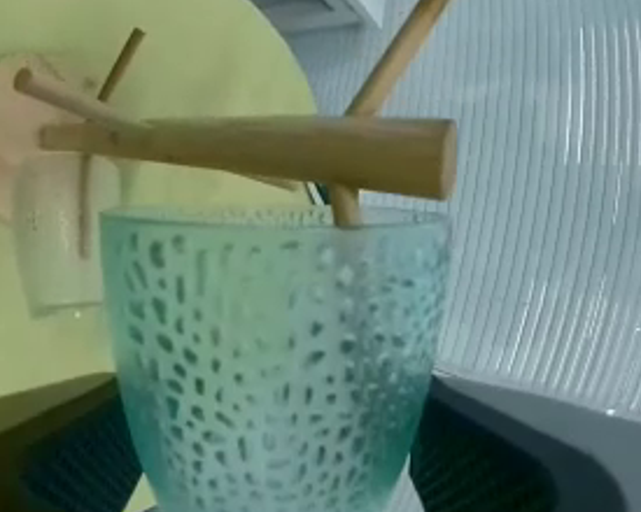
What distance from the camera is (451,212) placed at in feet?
2.129

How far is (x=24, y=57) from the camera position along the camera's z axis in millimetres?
200

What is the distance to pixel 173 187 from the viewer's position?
15.38 inches

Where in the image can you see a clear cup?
(59, 233)

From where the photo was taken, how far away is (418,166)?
8.2 centimetres

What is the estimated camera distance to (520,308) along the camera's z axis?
59.3cm

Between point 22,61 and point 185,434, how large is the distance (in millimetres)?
323

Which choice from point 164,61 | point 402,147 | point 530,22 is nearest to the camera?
point 402,147

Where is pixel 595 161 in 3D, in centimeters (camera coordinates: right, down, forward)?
(47.7, -14.5, 51.3)

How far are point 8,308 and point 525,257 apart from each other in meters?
0.733

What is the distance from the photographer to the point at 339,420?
63 mm

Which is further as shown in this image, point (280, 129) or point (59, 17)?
point (59, 17)

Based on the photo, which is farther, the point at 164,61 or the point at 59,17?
the point at 164,61

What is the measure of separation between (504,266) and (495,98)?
31.1cm

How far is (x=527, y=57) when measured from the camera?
548 mm

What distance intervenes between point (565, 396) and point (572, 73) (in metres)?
0.568

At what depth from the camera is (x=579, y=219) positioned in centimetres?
53.7

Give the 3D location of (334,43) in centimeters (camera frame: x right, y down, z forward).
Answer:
(4.3, -51.0, 74.5)
